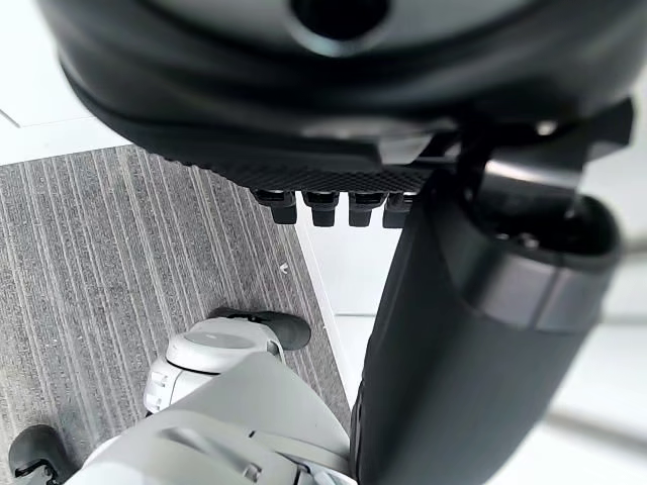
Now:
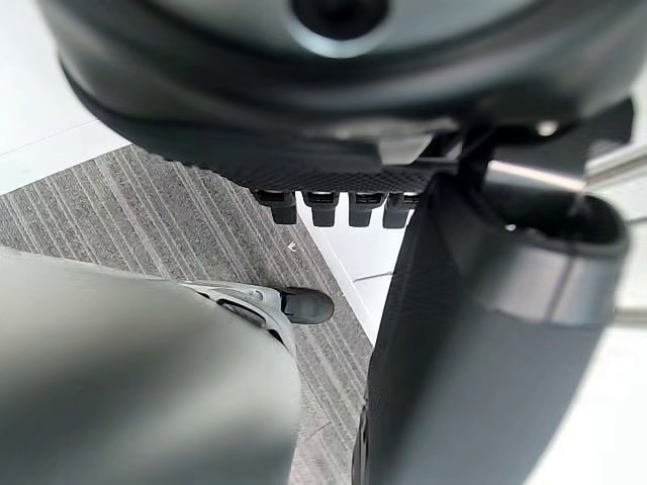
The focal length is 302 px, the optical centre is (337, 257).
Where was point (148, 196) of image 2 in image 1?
[157, 192]
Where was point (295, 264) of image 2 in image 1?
[283, 285]
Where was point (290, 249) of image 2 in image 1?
[282, 270]
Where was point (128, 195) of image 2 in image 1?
[138, 187]
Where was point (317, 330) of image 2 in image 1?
[290, 357]
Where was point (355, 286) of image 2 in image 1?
[335, 321]
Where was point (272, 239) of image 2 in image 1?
[266, 257]
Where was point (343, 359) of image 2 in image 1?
hidden
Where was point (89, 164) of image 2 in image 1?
[110, 151]
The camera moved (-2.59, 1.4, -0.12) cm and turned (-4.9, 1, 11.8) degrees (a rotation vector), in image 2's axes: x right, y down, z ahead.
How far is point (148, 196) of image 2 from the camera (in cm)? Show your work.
Same point in image 1: (157, 192)
Lens distortion: small
With the camera's turn undone = (157, 192) rotated by (4.9, -1, -11.8) degrees = (134, 204)
Parallax in x = 134 − 148 = -14 px
Pixels from centre = 134 − 337 = -203 px
Depth = (focal length × move right − pixels from centre × move ahead) ÷ parallax = (302 × (-2.59) − (-203) × (-0.12)) ÷ (-14) = (-782.18 − 24.36) ÷ (-14) = -806.54 ÷ (-14) = 57.6 cm
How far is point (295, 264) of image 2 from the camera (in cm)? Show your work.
Same point in image 1: (283, 285)
Lens distortion: small
With the camera's turn undone = (283, 285) rotated by (4.9, -1, -11.8) degrees = (282, 270)
Parallax in x = 282 − 295 = -13 px
Pixels from centre = 282 − 337 = -55 px
Depth = (focal length × move right − pixels from centre × move ahead) ÷ parallax = (302 × (-2.59) − (-55) × (-0.12)) ÷ (-13) = (-782.18 − 6.6) ÷ (-13) = -788.78 ÷ (-13) = 60.7 cm
